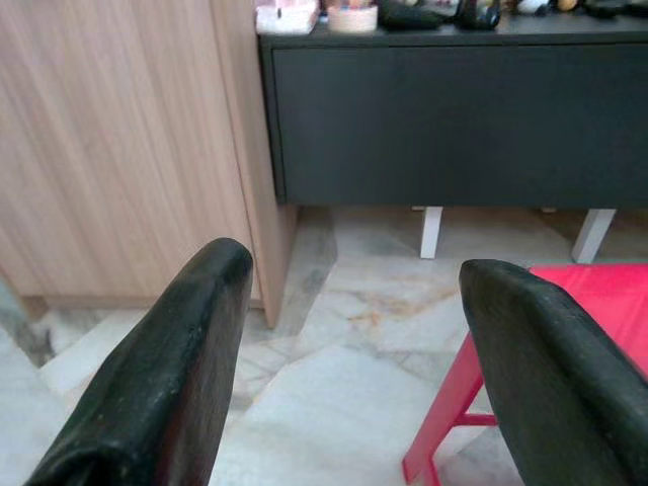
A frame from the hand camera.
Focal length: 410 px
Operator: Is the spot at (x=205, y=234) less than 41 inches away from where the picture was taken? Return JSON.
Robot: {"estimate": true}
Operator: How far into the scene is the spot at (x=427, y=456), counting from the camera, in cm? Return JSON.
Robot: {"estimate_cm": 54.7}
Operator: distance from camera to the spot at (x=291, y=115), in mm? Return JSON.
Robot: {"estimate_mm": 776}
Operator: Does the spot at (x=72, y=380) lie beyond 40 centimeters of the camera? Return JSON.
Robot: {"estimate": true}
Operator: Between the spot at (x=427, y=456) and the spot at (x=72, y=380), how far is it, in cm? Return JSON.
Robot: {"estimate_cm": 67.4}
